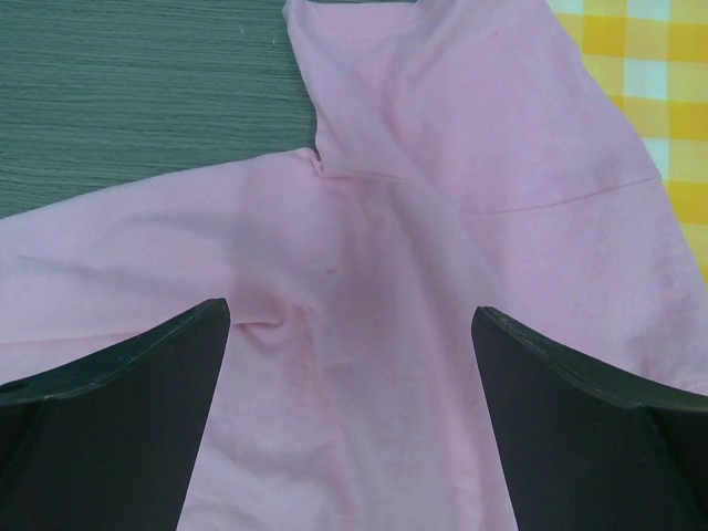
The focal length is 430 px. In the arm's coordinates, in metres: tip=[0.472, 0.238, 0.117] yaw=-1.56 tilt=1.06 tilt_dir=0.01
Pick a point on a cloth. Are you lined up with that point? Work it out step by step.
Cloth: at (476, 176)
Spot straight below the gripper: (352, 328)
Error right in the picture ~ 0.071 m
Error up in the picture ~ 0.087 m
Picture right, in the arm's axes = (cos(yaw), sin(yaw)) = (cos(-1.56), sin(-1.56)) = (0.011, -1.000)
Picture up, in the arm's axes = (-sin(yaw), cos(yaw)) = (1.000, 0.011)
Move = error right * picture right + error up * picture up = 0.071 * (0.011, -1.000) + 0.087 * (1.000, 0.011) = (0.088, -0.070) m
Goal = tip + move = (0.472, 0.238) + (0.088, -0.070) = (0.560, 0.168) m
Length of the move = sqrt(0.088**2 + (-0.070)**2) = 0.112 m
Lined up (within 0.02 m)? 0.112 >= 0.02, so no
